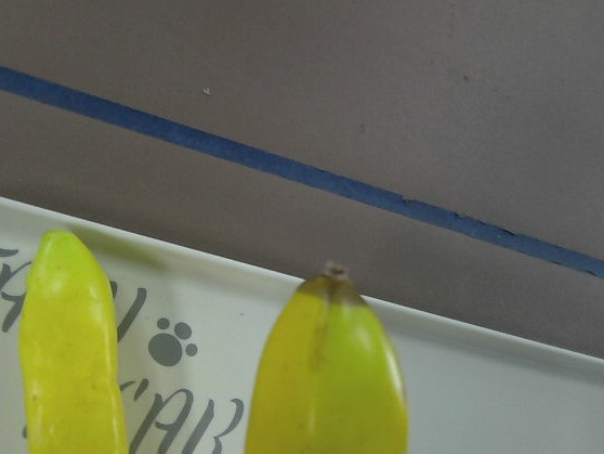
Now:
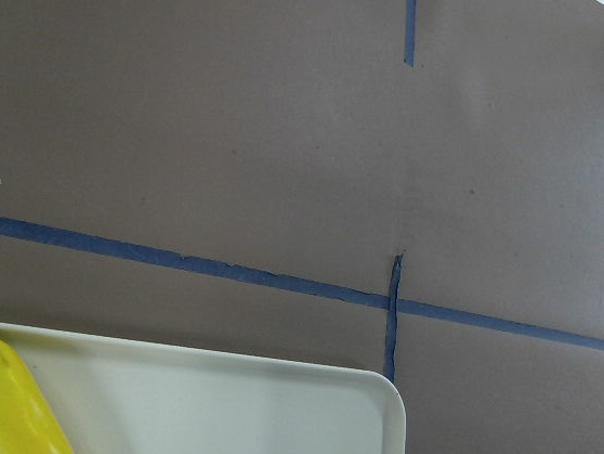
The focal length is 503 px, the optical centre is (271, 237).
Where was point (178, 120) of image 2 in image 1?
[402, 36]
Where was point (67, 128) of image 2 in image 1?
[281, 36]
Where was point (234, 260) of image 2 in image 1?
[464, 210]
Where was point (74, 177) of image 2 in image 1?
[287, 93]
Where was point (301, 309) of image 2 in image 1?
[543, 280]
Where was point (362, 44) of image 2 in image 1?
out of view
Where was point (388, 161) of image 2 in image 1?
out of view
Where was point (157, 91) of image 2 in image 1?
out of view
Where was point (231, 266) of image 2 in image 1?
[461, 217]
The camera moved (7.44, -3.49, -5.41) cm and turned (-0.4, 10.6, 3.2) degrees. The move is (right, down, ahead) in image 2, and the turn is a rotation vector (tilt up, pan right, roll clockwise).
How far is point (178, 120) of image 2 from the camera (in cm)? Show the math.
Match in image 1: (402, 36)
Lens distortion: small
Without the rotation = (402, 36) rotated by (0.4, -10.6, -3.2) degrees = (295, 33)
Disparity in x = 295 - 178 = 117 px
Pixels from centre = 295 - 271 = 24 px
Depth = (focal length * move right - pixels from centre * move ahead) / disparity = (503 * 7.44 - 24 * (-5.41)) / 117 = (3742.32 - (-129.84)) / 117 = 3872.16 / 117 = 33.1 cm
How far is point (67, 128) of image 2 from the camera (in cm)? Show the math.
Match in image 1: (281, 36)
Lens distortion: small
Without the rotation = (281, 36) rotated by (0.4, -10.6, -3.2) degrees = (175, 31)
Disparity in x = 175 - 67 = 108 px
Pixels from centre = 175 - 271 = -96 px
Depth = (focal length * move right - pixels from centre * move ahead) / disparity = (503 * 7.44 - (-96) * (-5.41)) / 108 = (3742.32 - 519.36) / 108 = 3222.96 / 108 = 29.8 cm
